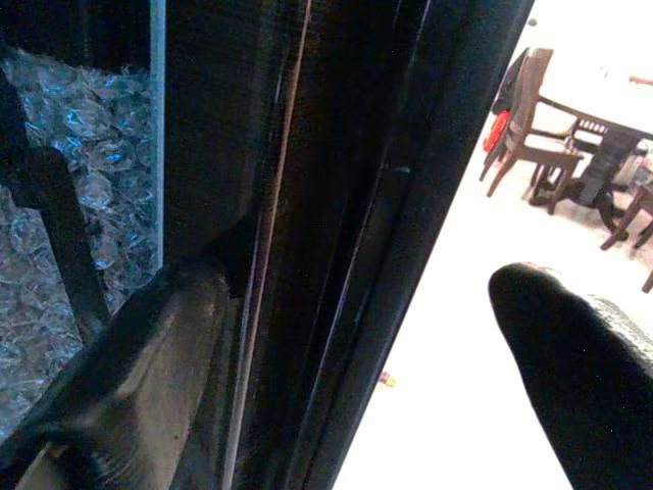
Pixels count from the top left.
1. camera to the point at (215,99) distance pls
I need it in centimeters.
About 8.1cm from the camera.
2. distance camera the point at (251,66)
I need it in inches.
Around 2.9in.
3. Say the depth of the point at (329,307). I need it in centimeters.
About 12.8cm.
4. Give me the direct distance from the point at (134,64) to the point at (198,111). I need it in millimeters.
approx 22mm
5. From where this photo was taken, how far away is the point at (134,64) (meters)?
It's about 0.090m away.
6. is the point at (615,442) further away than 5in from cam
Nope.
